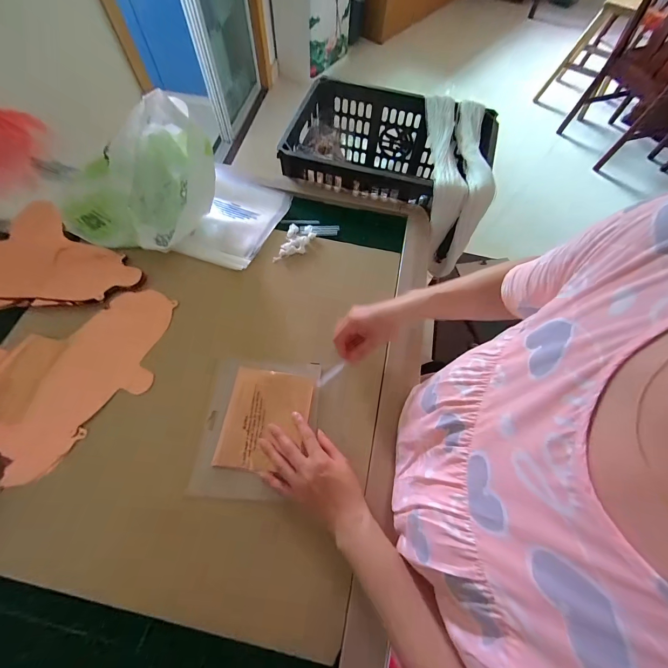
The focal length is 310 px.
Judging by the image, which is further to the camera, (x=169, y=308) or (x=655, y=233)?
(x=169, y=308)

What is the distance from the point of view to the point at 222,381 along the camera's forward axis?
464mm

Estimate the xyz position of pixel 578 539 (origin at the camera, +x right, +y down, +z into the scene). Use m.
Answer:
(0.141, 0.119, 0.178)

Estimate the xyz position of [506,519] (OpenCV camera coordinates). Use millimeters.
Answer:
(124, 133, 221)

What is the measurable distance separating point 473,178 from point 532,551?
638 millimetres

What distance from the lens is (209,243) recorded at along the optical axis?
57.3cm

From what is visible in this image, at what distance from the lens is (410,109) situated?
29.75 inches

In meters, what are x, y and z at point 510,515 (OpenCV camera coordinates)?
(0.126, 0.129, 0.220)

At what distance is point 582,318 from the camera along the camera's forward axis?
0.234m

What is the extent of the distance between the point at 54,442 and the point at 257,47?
8.284 feet

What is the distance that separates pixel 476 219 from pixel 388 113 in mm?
371

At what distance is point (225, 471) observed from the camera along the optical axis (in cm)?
41.0

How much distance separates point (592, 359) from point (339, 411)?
0.315 metres

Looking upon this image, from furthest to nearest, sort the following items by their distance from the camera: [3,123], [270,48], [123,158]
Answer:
[270,48] > [3,123] > [123,158]

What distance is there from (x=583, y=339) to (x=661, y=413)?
0.069 m

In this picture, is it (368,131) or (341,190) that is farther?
(368,131)

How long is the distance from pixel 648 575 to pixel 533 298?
250 millimetres

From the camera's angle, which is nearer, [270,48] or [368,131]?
[368,131]

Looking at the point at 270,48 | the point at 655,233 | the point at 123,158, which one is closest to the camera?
the point at 655,233

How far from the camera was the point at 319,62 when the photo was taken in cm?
222.7

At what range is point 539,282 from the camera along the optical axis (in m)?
0.323

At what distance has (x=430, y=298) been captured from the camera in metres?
0.426

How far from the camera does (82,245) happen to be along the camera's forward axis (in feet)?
1.852
